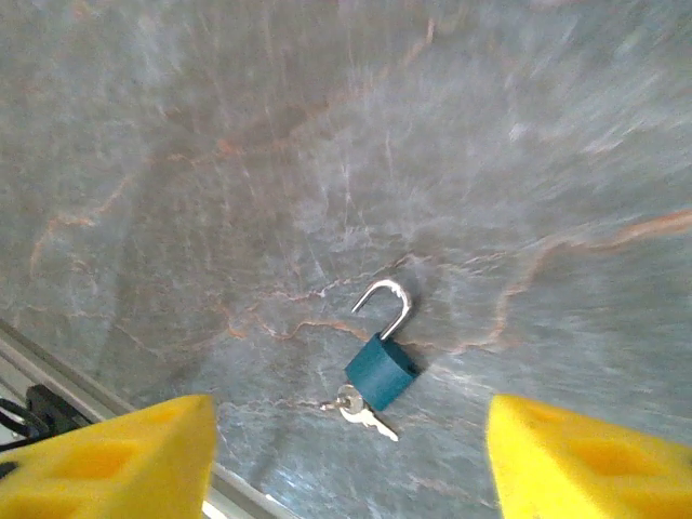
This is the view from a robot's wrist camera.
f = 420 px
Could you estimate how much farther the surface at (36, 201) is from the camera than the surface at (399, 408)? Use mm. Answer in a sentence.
Depth difference is 168 mm.

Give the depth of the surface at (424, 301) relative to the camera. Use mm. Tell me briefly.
Around 174 mm.

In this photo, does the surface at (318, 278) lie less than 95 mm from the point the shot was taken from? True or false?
false

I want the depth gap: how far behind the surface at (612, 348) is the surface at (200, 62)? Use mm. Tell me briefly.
93 mm.

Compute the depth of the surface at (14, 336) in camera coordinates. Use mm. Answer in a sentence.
It's 399 mm away.

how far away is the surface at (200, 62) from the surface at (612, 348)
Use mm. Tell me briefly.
About 239 mm, straight-line.

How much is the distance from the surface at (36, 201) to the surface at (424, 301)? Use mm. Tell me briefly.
Just about 351 mm.

